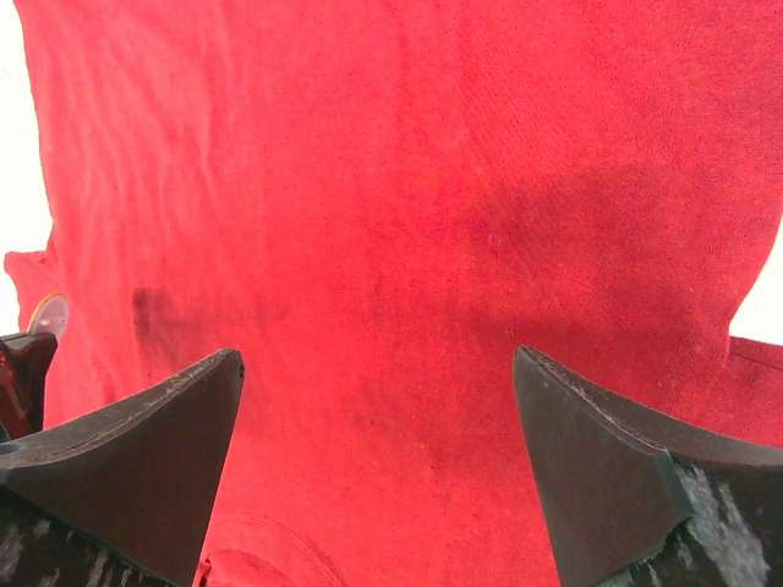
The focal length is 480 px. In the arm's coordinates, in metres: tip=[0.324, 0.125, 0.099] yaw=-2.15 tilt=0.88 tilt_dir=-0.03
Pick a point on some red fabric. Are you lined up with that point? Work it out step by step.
Red fabric: pixel (371, 196)
Going straight down, the gripper lands at: (476, 316)
Error right in the image: about -0.054 m
Error up in the image: about 0.055 m
Image right, in the arm's axes = (cos(yaw), sin(yaw)) = (cos(-2.15), sin(-2.15)) = (-0.547, -0.837)
Image up, in the arm's axes = (-sin(yaw), cos(yaw)) = (0.837, -0.547)
Move = error right * image right + error up * image up = -0.054 * (-0.547, -0.837) + 0.055 * (0.837, -0.547) = (0.076, 0.015) m
New position = tip + move = (0.324, 0.125) + (0.076, 0.015) = (0.400, 0.140) m
Length of the move = sqrt(0.076^2 + 0.015^2) = 0.077 m
Lined up (within 0.02 m)? 0.077 >= 0.02, so no
